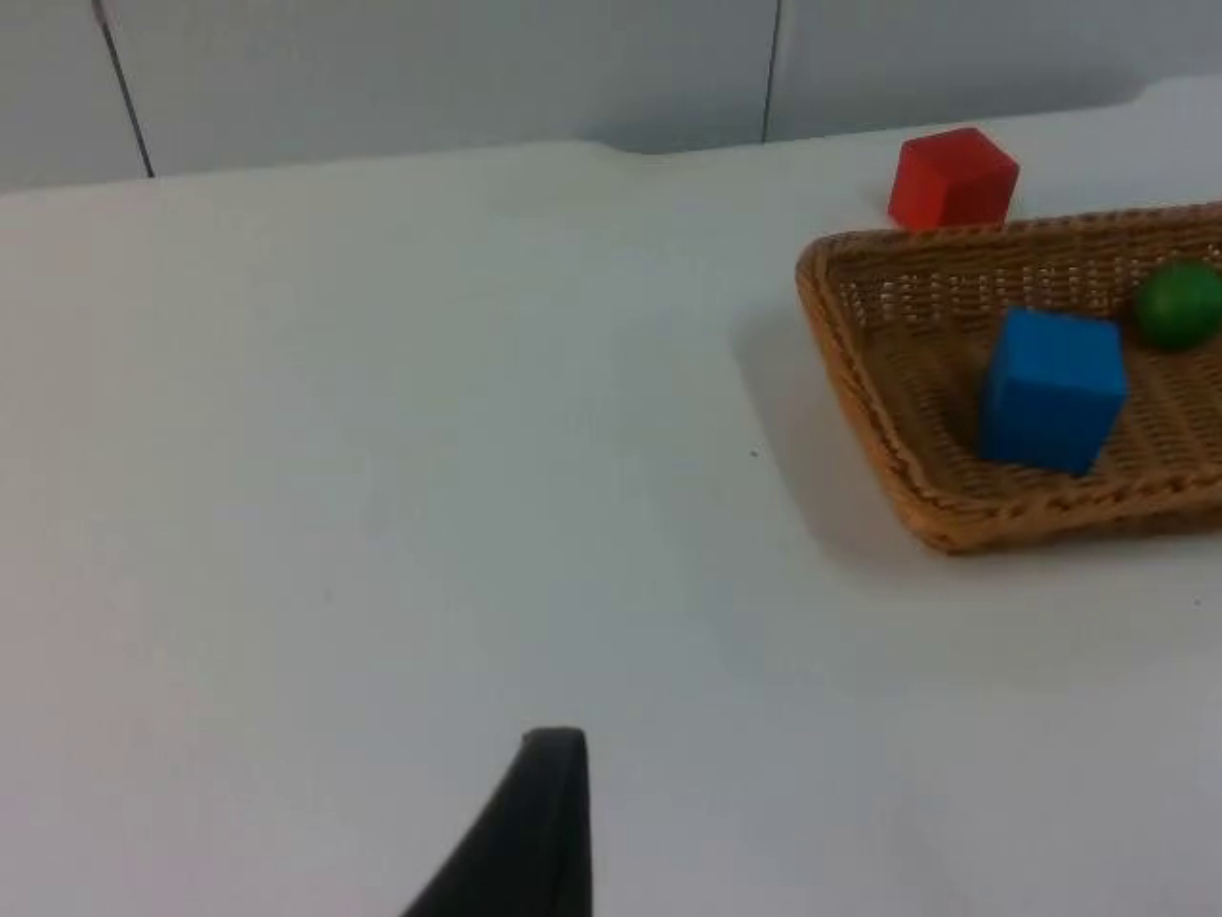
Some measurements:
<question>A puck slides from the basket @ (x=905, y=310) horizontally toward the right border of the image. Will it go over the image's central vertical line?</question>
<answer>No</answer>
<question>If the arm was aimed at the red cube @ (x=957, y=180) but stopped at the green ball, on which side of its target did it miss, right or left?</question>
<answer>Right</answer>
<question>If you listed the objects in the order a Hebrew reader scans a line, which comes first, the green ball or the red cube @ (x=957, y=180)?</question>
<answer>The green ball</answer>
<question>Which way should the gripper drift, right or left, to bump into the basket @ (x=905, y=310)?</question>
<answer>Right</answer>
